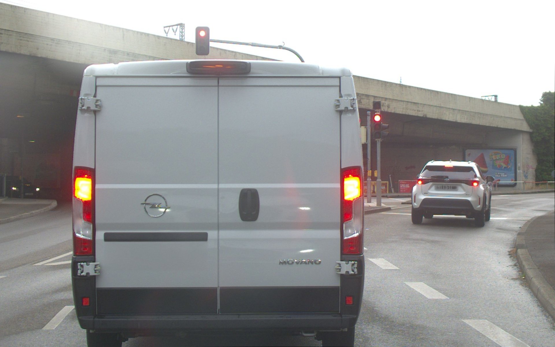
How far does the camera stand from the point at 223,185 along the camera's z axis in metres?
6.74

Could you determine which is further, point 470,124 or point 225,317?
point 470,124

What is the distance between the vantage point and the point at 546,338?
890 centimetres

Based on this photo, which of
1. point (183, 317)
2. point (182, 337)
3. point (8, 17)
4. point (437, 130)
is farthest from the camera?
point (437, 130)

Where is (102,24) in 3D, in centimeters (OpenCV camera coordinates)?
(-695, -579, 3976)

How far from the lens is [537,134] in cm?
7256

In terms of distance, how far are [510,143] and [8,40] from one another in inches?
1760

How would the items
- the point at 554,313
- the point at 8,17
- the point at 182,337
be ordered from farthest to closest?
the point at 8,17
the point at 554,313
the point at 182,337

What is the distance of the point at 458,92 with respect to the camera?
62.8m

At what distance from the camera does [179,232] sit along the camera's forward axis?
6743 millimetres

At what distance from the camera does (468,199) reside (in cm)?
2338

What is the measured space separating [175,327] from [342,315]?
1.14 metres

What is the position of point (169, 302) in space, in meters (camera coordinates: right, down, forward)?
(-0.72, 0.89, 6.66)

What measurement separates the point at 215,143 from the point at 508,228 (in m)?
17.2

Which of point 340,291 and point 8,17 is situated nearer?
point 340,291

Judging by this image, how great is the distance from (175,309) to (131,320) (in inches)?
11.8

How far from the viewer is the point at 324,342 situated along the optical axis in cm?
758

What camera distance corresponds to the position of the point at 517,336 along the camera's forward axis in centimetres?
895

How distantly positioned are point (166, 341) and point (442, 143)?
66.3 metres

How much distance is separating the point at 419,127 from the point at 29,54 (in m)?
32.2

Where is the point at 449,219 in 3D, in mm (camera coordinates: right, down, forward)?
(4597, 1297, 26104)

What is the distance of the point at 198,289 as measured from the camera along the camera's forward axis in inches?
265

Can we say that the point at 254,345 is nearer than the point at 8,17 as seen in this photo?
Yes
